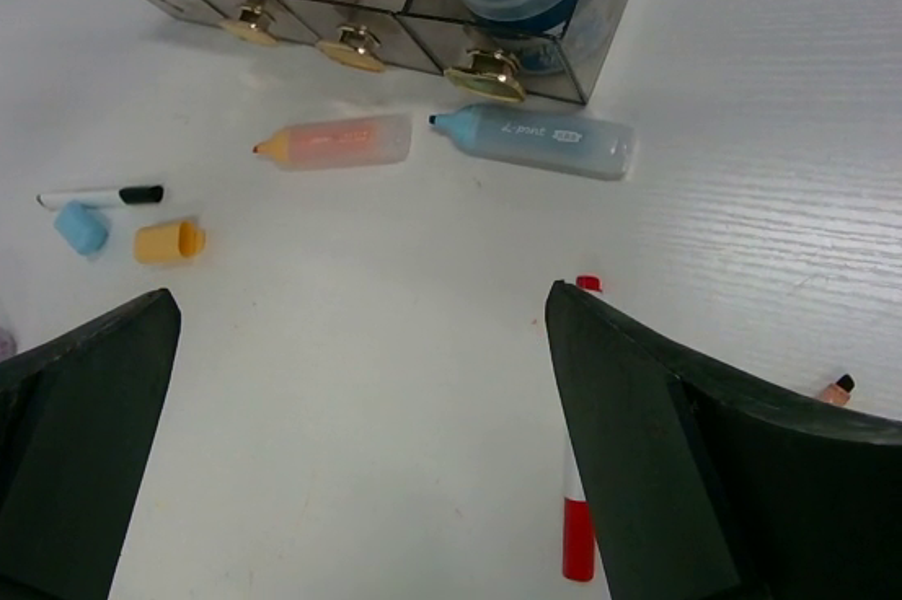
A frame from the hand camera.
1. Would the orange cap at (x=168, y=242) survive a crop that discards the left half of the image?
No
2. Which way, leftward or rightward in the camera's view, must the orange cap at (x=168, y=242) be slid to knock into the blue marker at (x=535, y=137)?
Rightward
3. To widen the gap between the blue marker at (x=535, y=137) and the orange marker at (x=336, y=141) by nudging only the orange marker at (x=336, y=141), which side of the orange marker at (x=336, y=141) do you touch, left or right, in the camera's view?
Right
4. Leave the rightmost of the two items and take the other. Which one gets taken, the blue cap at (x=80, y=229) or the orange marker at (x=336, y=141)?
The blue cap
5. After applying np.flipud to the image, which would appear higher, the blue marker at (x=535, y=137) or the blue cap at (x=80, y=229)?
The blue cap
